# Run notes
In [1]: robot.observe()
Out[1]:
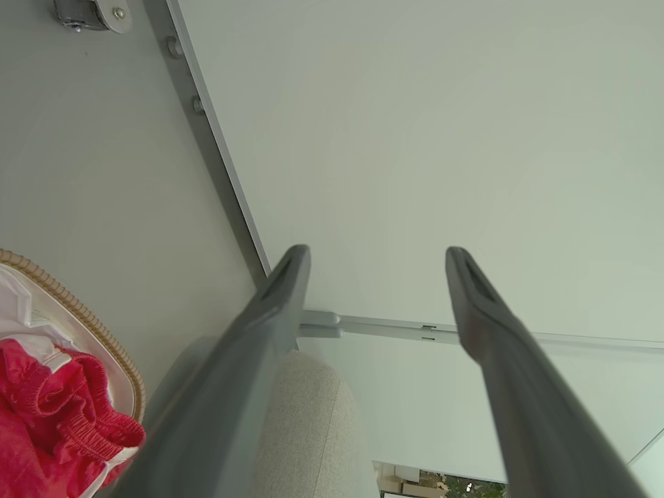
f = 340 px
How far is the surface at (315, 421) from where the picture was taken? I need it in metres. 0.577 m
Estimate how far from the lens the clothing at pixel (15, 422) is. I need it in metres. 0.328 m
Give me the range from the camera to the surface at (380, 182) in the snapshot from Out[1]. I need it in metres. 0.634 m
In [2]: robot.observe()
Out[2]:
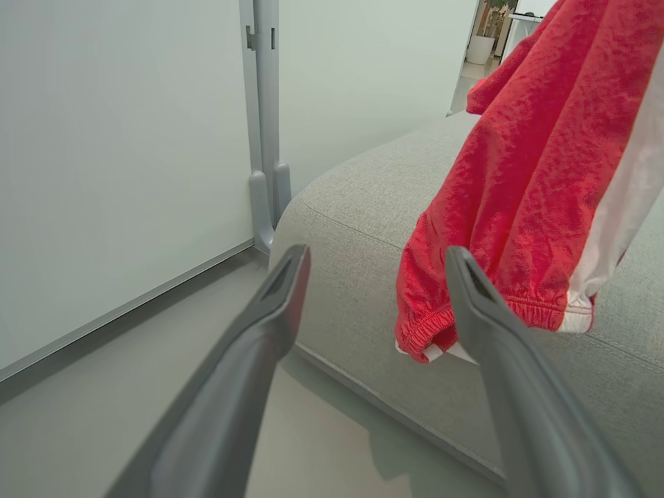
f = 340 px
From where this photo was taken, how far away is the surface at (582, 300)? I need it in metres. 0.194 m
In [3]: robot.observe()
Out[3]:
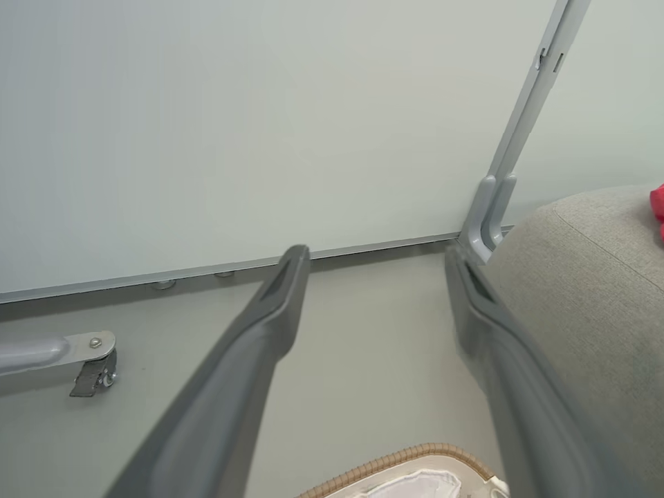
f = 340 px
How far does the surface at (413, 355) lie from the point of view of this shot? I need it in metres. 0.613 m
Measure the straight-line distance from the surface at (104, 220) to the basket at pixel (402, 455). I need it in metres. 0.504 m
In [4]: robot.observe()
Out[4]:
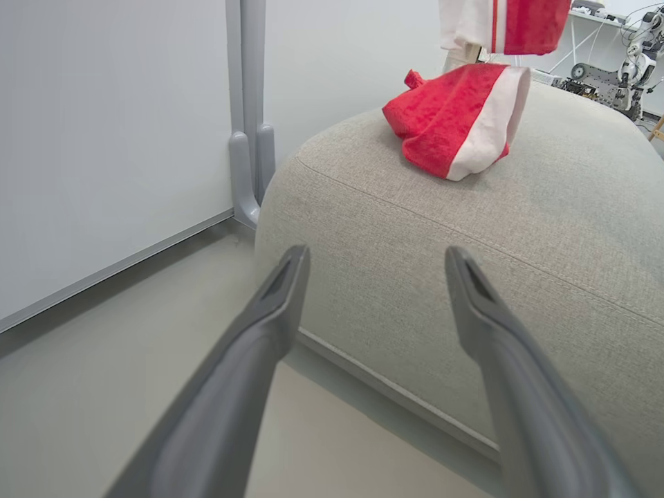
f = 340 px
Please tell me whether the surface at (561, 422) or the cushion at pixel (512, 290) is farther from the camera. the cushion at pixel (512, 290)
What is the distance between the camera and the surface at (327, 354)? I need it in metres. 0.471 m
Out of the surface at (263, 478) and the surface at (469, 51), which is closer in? the surface at (469, 51)
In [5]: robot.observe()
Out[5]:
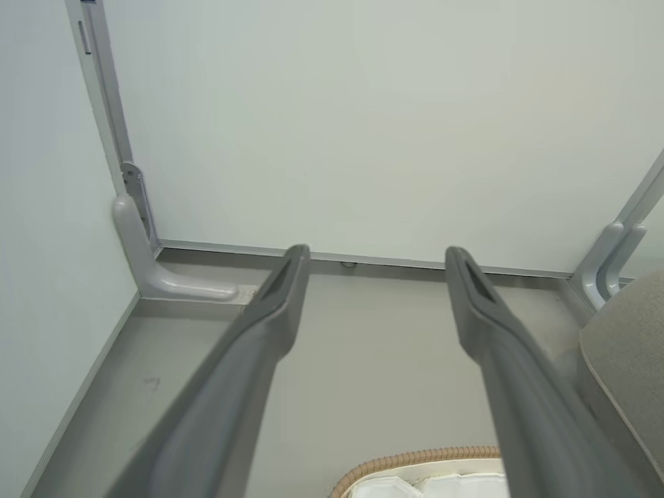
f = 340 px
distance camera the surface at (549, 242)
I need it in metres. 0.698 m
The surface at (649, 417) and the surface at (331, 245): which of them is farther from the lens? the surface at (331, 245)
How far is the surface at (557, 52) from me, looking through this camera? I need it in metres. 0.463 m
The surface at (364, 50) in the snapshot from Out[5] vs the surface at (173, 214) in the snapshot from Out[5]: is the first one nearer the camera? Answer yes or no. yes
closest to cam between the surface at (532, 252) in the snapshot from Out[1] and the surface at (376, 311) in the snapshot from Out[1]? the surface at (532, 252) in the snapshot from Out[1]
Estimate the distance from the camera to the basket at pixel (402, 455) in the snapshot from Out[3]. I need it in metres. 0.343 m
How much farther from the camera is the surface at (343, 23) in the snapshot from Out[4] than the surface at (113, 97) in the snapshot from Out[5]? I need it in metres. 0.216 m
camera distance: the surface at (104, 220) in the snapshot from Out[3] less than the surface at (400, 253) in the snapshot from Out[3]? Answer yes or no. yes
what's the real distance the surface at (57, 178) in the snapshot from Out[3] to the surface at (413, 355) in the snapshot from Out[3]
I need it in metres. 0.604 m
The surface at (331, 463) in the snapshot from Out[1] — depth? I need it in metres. 0.559 m
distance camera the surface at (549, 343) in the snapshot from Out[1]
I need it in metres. 0.802 m
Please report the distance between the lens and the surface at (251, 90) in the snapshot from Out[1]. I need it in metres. 0.582 m
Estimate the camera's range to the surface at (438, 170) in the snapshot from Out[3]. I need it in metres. 0.660 m
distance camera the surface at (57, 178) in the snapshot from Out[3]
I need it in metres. 0.456 m
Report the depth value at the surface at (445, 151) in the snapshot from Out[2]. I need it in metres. 0.534 m
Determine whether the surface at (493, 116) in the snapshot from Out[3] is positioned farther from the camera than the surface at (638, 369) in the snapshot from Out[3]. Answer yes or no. yes
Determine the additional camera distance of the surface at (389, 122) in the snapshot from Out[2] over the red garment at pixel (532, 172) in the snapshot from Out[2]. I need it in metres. 0.856 m
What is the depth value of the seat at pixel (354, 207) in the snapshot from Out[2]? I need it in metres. 0.418 m
